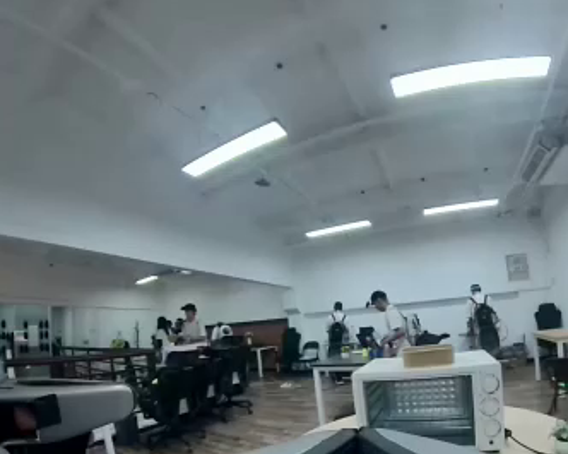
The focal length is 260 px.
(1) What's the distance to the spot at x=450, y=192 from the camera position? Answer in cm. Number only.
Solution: 391.5
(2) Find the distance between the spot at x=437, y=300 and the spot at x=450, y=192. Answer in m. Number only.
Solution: 1.993
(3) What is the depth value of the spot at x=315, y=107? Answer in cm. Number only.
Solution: 299.2
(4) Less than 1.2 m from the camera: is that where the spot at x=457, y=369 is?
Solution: yes
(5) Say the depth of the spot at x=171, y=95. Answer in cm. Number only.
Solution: 285.6
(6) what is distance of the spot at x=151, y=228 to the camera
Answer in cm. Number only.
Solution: 359.6
